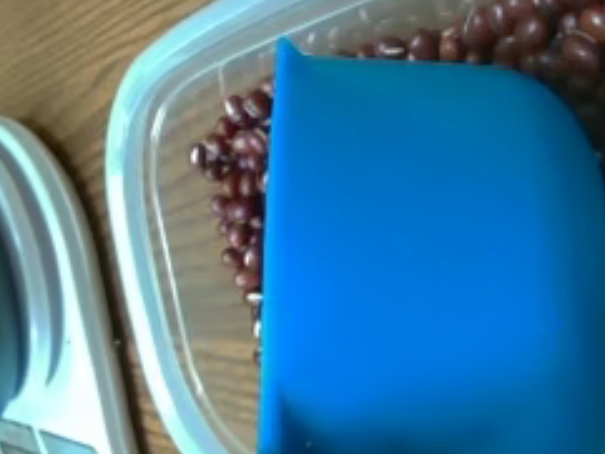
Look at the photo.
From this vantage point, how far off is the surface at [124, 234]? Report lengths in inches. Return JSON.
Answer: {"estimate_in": 8}
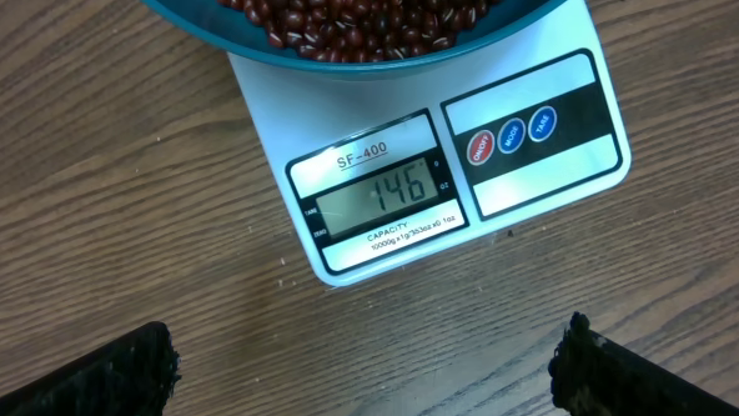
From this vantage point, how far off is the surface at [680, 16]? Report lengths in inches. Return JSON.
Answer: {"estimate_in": 7}
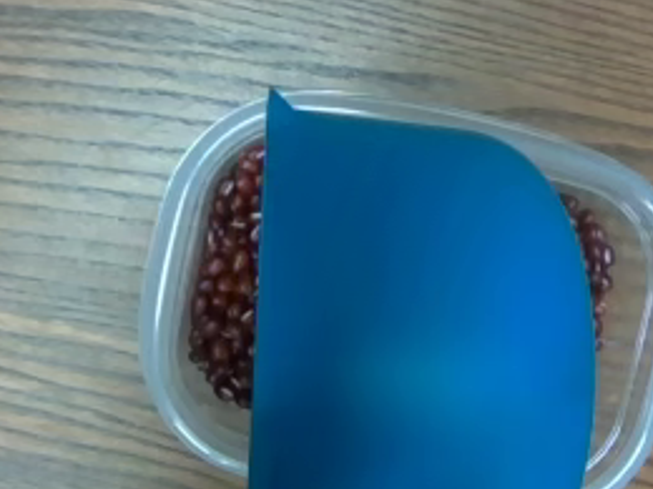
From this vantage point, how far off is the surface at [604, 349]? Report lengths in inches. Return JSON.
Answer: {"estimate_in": 11}
